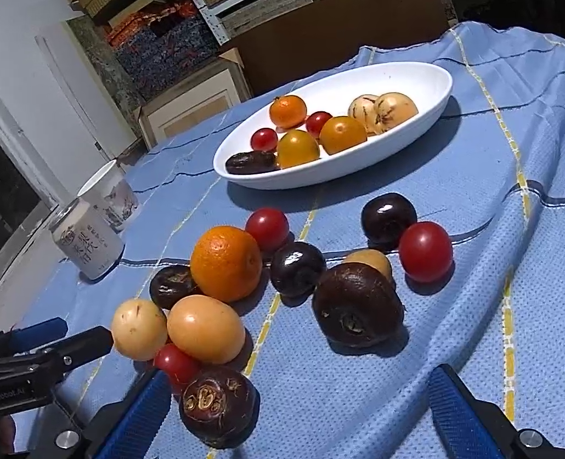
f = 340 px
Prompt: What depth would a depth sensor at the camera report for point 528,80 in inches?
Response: 10.6 inches.

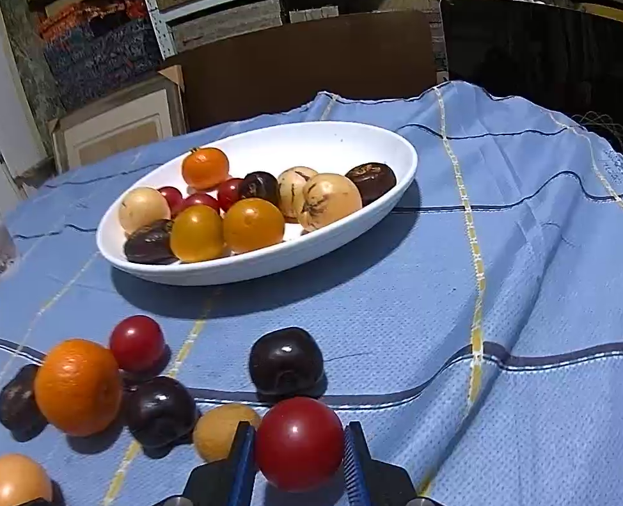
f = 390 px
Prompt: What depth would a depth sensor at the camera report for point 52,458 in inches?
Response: 6.0 inches.

